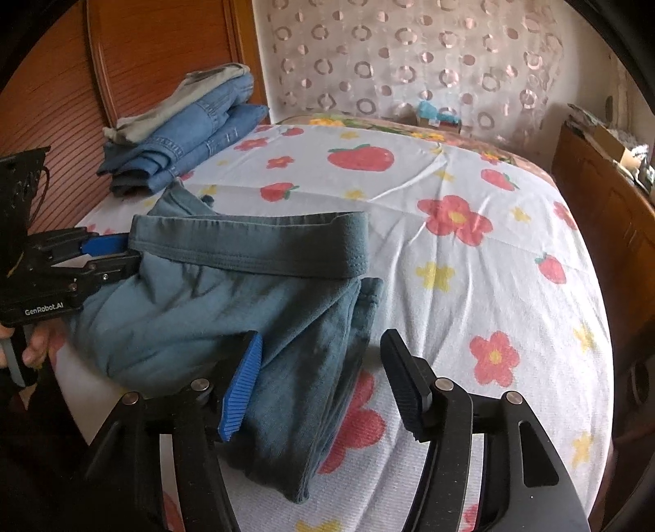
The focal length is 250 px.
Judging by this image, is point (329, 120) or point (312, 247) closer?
point (312, 247)

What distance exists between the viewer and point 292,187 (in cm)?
23.4

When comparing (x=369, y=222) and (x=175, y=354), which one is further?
(x=369, y=222)

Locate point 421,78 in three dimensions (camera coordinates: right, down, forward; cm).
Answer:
(72.8, -138.9, 131.1)

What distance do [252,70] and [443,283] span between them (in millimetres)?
2270

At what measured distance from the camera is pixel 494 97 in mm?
1130

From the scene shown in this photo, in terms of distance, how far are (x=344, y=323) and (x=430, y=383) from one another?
53mm

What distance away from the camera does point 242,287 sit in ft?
0.450

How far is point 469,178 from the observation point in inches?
9.15

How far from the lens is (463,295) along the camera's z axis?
0.139 meters

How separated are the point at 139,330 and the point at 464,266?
0.212 metres

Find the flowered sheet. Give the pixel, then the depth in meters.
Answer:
[471, 254], 0.160 meters

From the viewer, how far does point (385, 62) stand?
1314 millimetres

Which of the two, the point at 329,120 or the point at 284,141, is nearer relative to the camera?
the point at 284,141

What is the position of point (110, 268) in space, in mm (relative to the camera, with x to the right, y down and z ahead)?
(-154, -2, 138)

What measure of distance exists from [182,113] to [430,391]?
378mm

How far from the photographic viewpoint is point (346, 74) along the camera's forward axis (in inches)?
58.91

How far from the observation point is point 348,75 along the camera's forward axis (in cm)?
149.9
